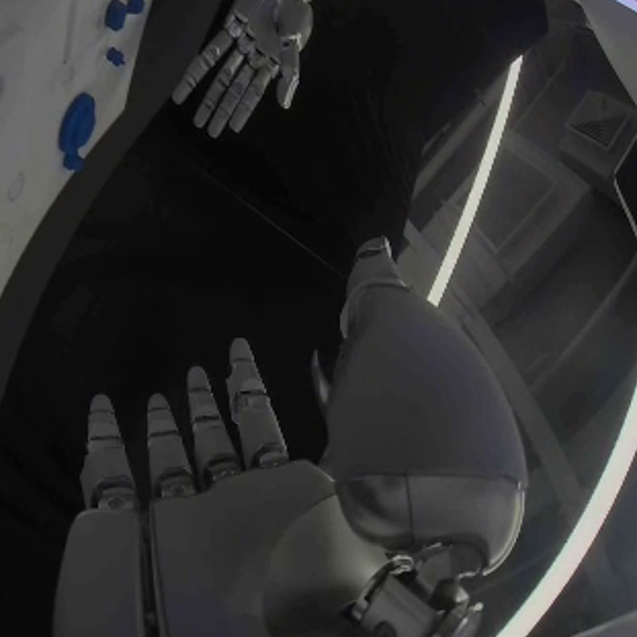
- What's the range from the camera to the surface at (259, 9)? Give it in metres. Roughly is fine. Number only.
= 0.25
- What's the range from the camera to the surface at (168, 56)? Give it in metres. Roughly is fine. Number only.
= 0.38
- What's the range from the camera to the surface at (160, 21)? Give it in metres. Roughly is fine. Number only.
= 0.27
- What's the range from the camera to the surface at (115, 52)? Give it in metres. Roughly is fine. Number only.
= 0.19
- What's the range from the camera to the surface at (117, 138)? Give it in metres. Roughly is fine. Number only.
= 0.36
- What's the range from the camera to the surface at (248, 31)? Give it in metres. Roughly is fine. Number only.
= 0.26
